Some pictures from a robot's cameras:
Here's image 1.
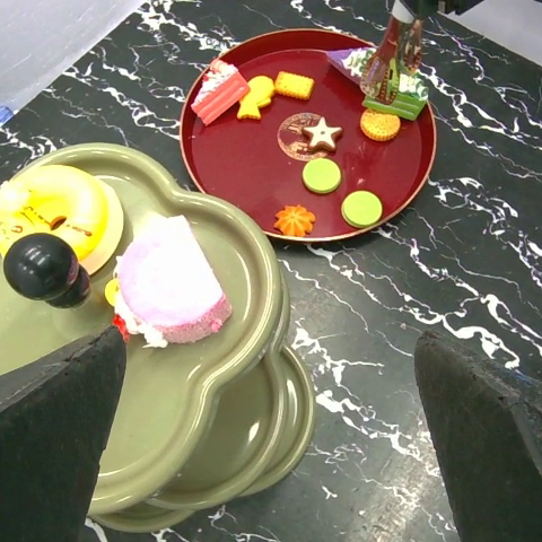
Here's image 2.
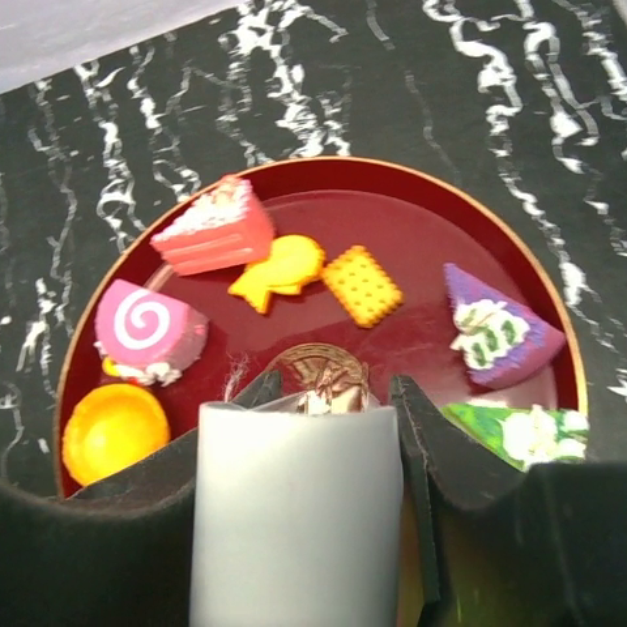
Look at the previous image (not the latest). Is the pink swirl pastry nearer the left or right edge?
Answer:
left
